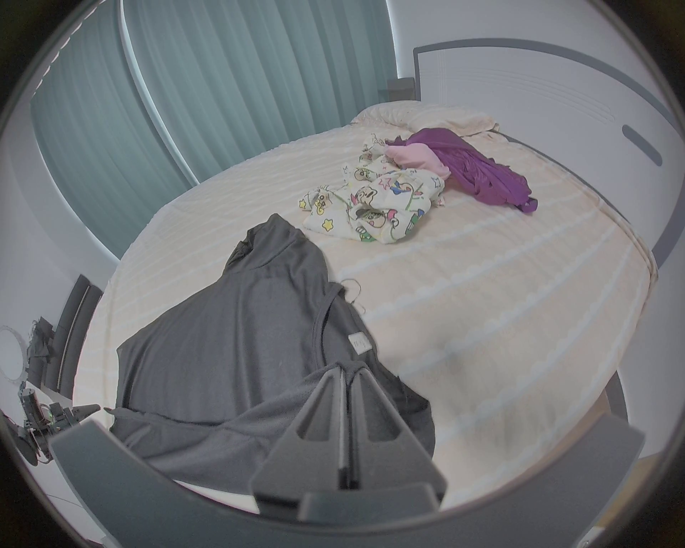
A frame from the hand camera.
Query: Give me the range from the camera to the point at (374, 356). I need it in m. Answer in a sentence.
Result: I'd say 0.188 metres.
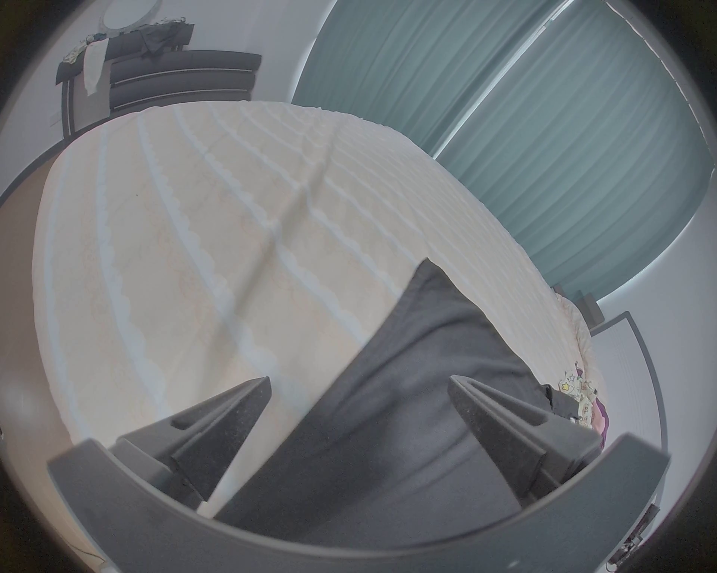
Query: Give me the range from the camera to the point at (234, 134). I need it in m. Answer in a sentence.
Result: I'd say 0.251 metres.
